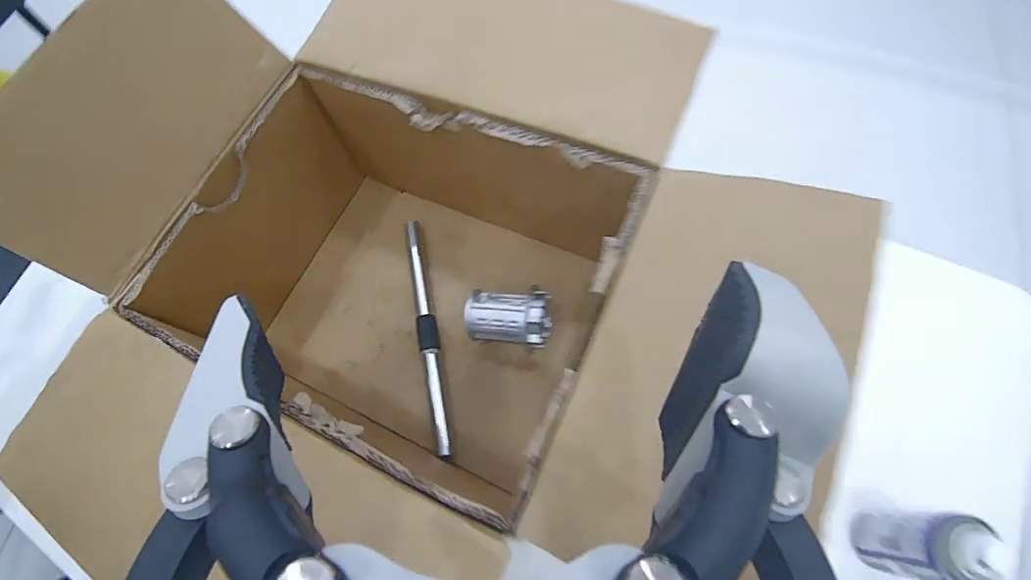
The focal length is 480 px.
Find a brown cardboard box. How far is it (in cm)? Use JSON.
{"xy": [517, 46], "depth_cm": 35.8}
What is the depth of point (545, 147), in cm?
32.9
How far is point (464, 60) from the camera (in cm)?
36.0
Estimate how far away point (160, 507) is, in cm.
25.1
